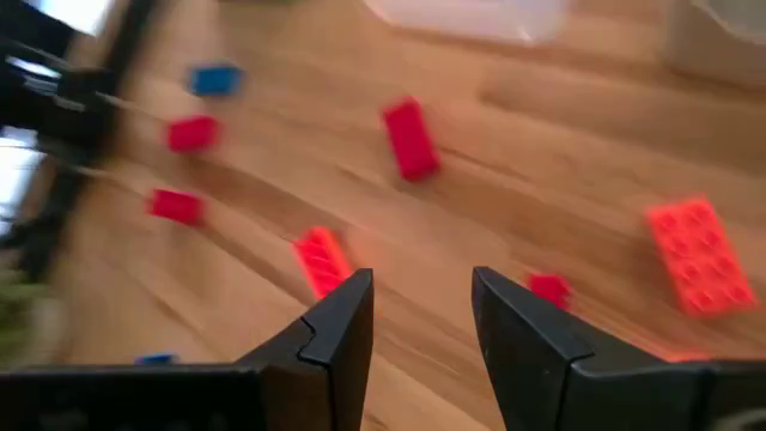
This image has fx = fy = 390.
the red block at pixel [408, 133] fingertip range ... 0.232 m
